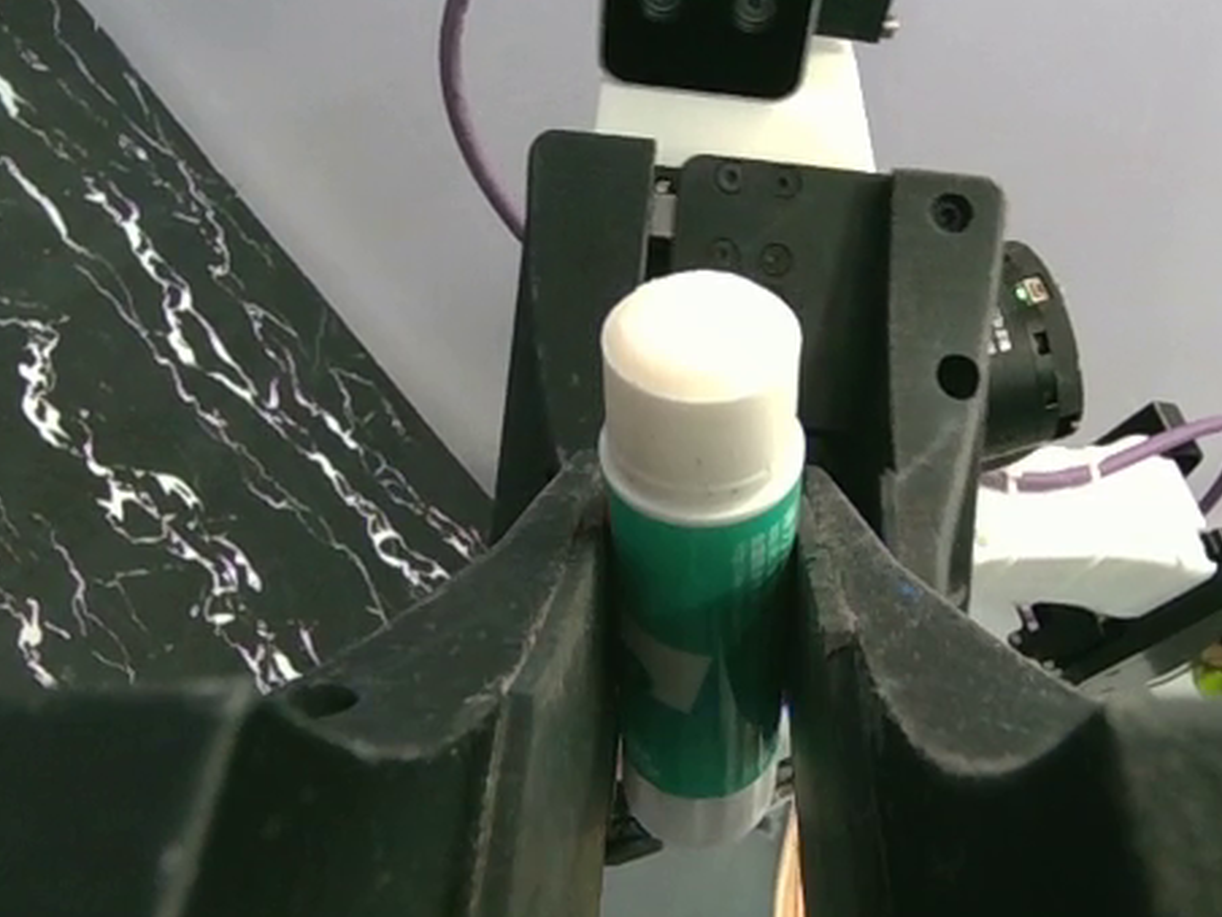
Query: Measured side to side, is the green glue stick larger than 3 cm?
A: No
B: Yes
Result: A
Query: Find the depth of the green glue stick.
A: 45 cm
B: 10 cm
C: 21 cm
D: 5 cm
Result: B
